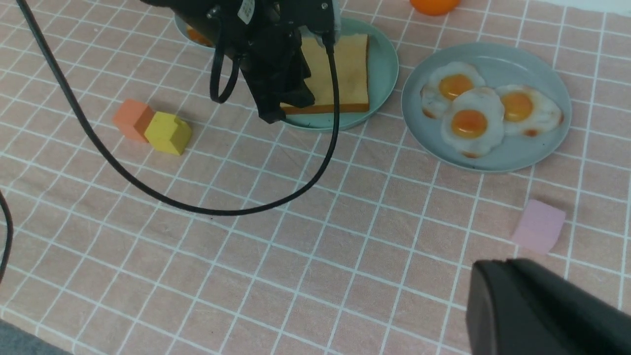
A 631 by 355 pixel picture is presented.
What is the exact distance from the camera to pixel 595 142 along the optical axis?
494 millimetres

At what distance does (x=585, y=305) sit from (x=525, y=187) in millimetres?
425

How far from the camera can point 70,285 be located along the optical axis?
0.48 metres

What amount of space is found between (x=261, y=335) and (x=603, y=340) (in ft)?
1.29

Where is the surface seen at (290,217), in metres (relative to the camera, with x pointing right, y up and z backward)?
(-0.038, -0.035, -0.492)

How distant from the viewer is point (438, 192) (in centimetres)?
48.6

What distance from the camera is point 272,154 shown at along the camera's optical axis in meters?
0.54

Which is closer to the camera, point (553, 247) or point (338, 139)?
point (553, 247)

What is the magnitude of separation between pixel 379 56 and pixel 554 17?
0.774 ft

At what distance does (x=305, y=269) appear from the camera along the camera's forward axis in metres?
0.46

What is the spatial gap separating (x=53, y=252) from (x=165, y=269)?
138 mm

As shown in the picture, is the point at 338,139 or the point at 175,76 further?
the point at 175,76

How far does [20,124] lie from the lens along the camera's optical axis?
0.60m

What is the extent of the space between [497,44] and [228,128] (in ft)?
1.14

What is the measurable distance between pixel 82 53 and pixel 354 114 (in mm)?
422

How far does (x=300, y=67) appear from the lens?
0.46 meters

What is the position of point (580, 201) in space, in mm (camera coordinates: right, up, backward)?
(264, -16, -463)

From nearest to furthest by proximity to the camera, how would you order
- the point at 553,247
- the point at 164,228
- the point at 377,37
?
the point at 553,247 → the point at 164,228 → the point at 377,37

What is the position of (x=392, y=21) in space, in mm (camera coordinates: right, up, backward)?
(92, 227, -620)

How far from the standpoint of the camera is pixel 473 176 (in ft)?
1.61

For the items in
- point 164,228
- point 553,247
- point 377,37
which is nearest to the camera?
point 553,247

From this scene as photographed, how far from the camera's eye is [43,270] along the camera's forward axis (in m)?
0.49

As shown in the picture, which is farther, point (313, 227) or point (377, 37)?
point (377, 37)
